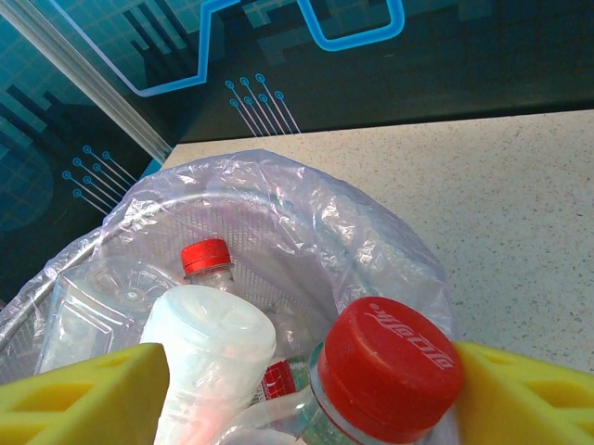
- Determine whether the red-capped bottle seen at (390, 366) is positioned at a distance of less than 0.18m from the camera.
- yes
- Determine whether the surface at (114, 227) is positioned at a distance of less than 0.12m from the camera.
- no
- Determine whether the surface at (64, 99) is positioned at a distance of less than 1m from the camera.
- yes
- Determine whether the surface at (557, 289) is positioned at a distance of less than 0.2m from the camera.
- no
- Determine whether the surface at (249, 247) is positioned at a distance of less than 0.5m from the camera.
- yes
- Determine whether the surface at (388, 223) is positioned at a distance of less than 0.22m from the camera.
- yes
